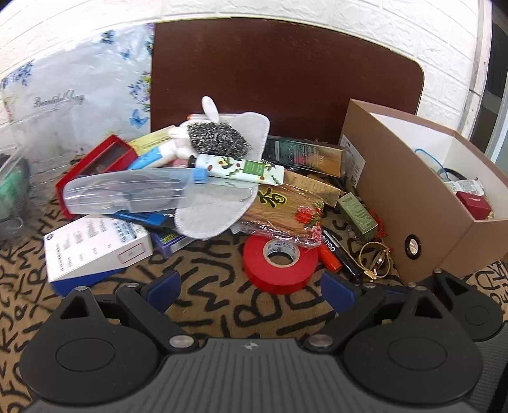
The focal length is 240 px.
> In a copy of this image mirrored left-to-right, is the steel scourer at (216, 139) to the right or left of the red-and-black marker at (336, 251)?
right
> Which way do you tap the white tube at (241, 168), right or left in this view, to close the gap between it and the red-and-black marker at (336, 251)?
right
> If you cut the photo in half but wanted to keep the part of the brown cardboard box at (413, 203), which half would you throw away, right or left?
left
